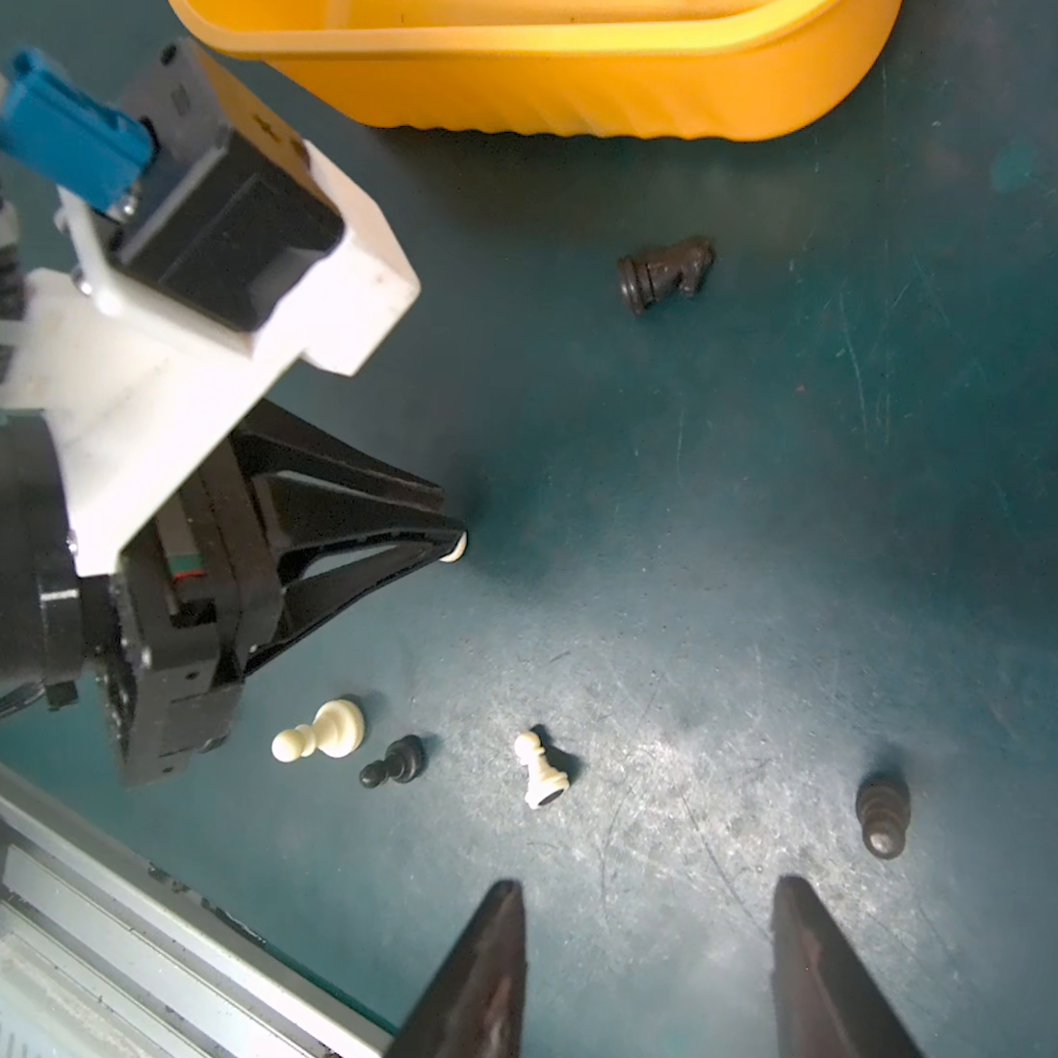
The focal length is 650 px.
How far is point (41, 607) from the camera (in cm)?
13.8
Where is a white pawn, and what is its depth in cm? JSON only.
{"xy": [337, 731], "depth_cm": 26.2}
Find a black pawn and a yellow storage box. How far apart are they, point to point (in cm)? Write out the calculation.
Black pawn: pixel (882, 803), depth ~ 19.4 cm
Yellow storage box: pixel (574, 62), depth ~ 17.4 cm
Offset across the image ~ 21.3 cm
Depth offset = 19.4 - 17.4 = 2.0 cm
Total distance = sqrt(offset across the image**2 + depth offset**2) = sqrt(21.3**2 + 2.0**2) = 21.4 cm
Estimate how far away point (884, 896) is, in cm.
20.6
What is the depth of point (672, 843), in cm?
22.8
